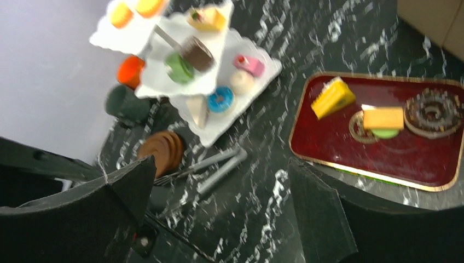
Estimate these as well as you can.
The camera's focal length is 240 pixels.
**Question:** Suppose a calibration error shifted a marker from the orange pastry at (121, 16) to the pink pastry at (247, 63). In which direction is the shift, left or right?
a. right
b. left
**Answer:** a

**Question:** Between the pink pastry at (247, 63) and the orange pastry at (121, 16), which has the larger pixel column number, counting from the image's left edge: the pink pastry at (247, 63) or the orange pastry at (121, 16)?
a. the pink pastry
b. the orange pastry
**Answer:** a

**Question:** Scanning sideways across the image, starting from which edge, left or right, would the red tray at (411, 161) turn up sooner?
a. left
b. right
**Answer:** b

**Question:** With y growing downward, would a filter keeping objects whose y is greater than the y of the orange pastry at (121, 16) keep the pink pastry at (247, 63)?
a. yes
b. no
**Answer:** a

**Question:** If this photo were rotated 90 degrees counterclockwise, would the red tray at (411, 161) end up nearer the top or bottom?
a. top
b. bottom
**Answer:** a

